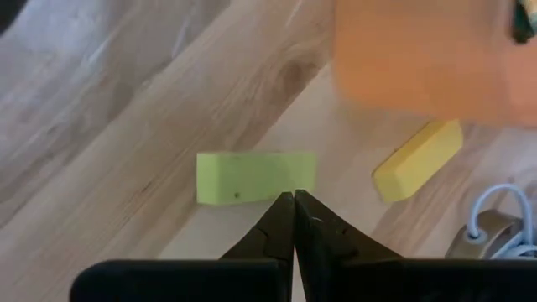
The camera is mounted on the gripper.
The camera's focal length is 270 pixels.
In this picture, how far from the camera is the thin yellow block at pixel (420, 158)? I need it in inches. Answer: Around 5.7 inches.
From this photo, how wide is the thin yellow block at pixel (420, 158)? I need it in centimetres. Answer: About 2.4 centimetres across.
